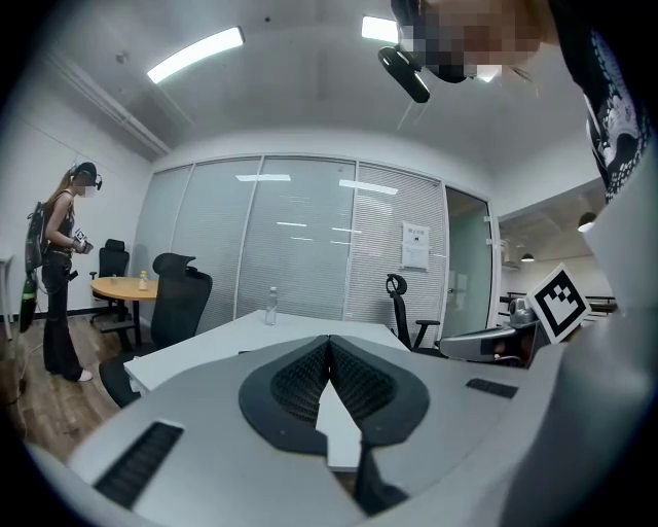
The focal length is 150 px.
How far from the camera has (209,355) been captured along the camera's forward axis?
43.4 centimetres

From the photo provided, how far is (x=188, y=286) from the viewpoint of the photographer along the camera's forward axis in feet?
2.331

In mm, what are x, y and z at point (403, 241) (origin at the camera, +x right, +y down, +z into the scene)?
(770, -216, 1491)

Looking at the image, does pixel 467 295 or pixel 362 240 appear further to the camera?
pixel 467 295

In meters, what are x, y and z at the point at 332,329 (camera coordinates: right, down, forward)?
(0.028, 0.424, 0.932)

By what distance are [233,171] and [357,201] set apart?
1513 millimetres

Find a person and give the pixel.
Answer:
(59, 277)

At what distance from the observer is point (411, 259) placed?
1477mm

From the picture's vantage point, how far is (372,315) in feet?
4.684

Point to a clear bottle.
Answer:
(272, 306)

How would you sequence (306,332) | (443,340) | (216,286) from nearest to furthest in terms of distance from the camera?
(443,340) < (306,332) < (216,286)

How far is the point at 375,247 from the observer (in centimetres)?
148.6

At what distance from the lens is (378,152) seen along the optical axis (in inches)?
63.07

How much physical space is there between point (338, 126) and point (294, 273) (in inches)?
75.82

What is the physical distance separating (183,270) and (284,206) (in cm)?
111.5

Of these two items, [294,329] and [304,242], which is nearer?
[294,329]

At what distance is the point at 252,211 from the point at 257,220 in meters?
0.129

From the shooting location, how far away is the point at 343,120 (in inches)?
64.11

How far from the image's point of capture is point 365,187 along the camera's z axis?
1542mm
